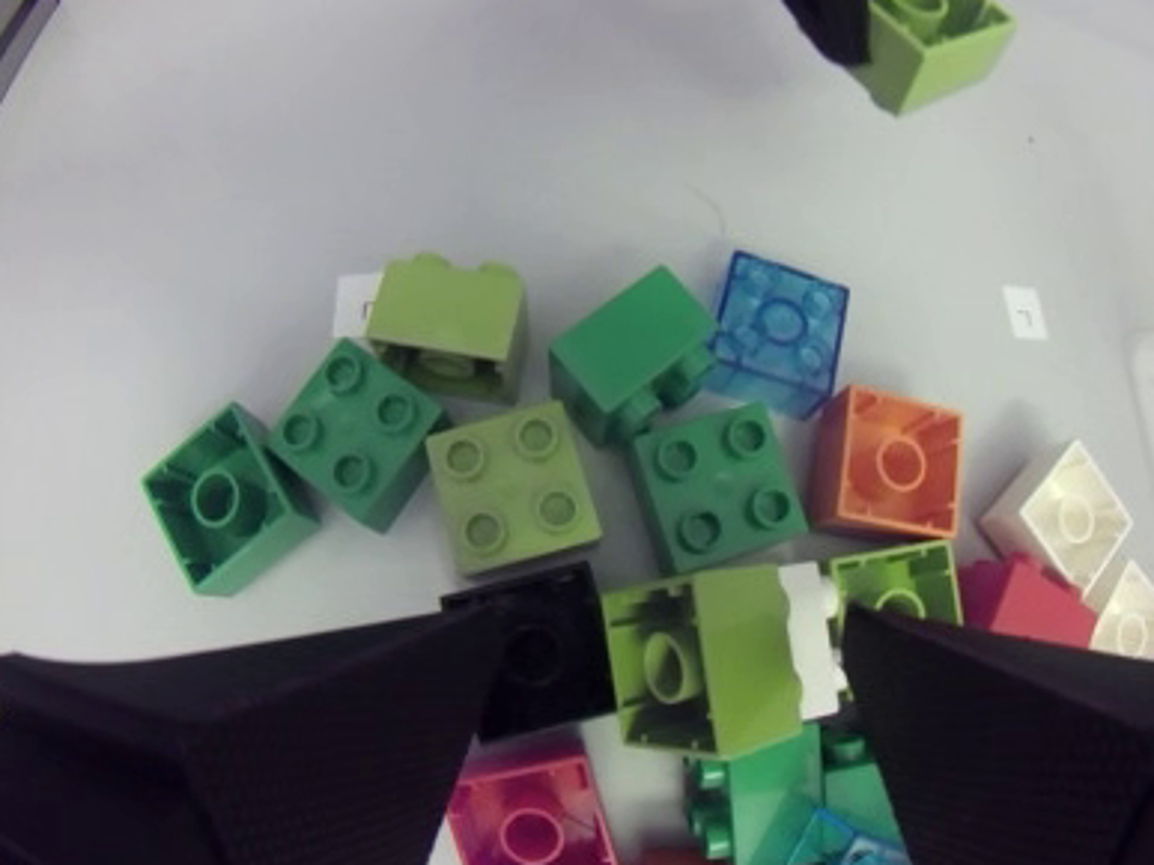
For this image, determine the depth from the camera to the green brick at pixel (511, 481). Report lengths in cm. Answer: around 14.0 centimetres
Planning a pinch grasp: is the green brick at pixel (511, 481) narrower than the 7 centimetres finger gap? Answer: yes
